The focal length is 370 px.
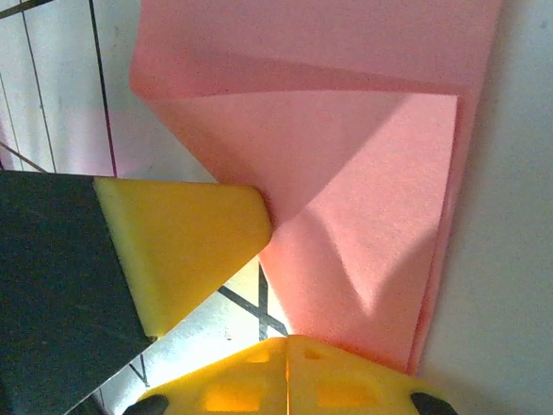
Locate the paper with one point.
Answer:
(373, 176)

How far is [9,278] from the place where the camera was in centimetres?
7.1

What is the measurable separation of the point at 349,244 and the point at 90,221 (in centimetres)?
5.3

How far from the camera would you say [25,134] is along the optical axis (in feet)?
0.910

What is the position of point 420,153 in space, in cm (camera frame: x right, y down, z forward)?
(2.6, -1.0, 6.6)

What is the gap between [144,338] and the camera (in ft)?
0.238

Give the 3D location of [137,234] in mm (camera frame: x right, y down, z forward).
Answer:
(-27, 5, 73)

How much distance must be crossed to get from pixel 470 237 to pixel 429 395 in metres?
0.028

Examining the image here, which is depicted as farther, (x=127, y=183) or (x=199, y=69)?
(x=199, y=69)

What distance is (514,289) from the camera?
0.196 ft

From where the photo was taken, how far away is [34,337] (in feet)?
0.232

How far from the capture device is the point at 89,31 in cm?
15.4

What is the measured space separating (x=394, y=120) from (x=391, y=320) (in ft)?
0.135

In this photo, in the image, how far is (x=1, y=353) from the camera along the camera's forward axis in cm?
6.9

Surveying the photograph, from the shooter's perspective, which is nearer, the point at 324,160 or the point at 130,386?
the point at 324,160

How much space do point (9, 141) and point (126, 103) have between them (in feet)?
0.831

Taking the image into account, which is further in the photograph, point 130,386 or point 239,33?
point 130,386

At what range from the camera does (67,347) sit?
7.1cm
